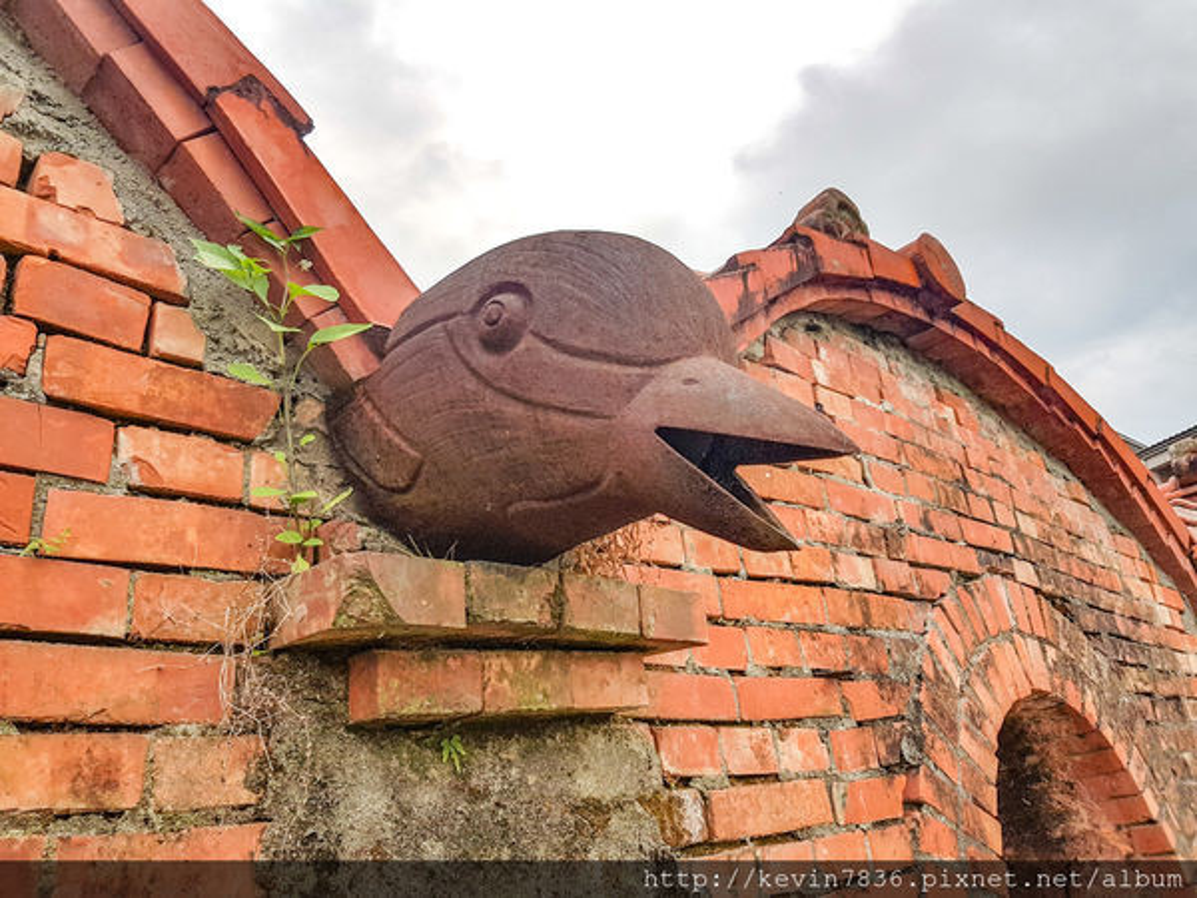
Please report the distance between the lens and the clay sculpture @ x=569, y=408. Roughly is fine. 0.94 meters
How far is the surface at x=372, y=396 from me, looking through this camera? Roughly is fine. 1.05 meters
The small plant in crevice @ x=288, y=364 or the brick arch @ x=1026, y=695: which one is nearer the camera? the small plant in crevice
